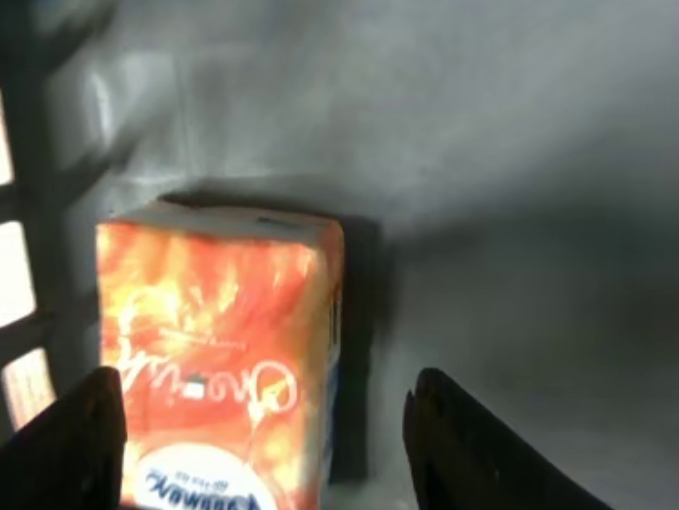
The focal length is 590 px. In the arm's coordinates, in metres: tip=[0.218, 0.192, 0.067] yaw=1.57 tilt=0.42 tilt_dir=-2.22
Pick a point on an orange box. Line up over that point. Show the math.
Orange box: at (217, 275)
Spot straight below the gripper: (303, 331)
Error right in the image ≈ -0.019 m
Error up in the image ≈ 0.010 m
Image right, in the arm's axes = (cos(yaw), sin(yaw)) = (cos(1.57), sin(1.57)) = (0.001, 1.000)
Image up, in the arm's axes = (-sin(yaw), cos(yaw)) = (-1.000, 0.001)
Move = error right × image right + error up × image up = -0.019 × (0.001, 1.000) + 0.010 × (-1.000, 0.001) = (-0.010, -0.019) m
Goal = tip + move = (0.218, 0.192) + (-0.010, -0.019) = (0.208, 0.173) m
Distance to move = √((-0.010)² + (-0.019)²) = 0.021 m
Lined up before the move (within 0.02 m)? 0.021 ≥ 0.02, so no
